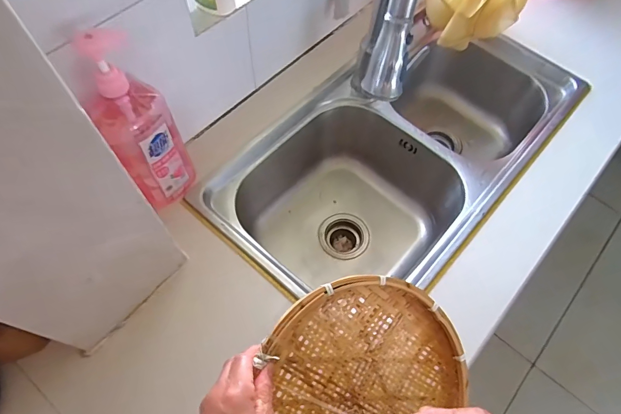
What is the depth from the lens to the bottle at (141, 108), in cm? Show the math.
Edge pixels: (77, 34), (184, 195)
Real span across the view ~ 26.6 cm
Span in pixels = sqrt((184 - 77)**2 + (195 - 34)**2) = 193 px
Focal length ~ 380 px
Depth = focal length * real span / span in pixels = 380 * 26.6 / 193 = 52.4 cm
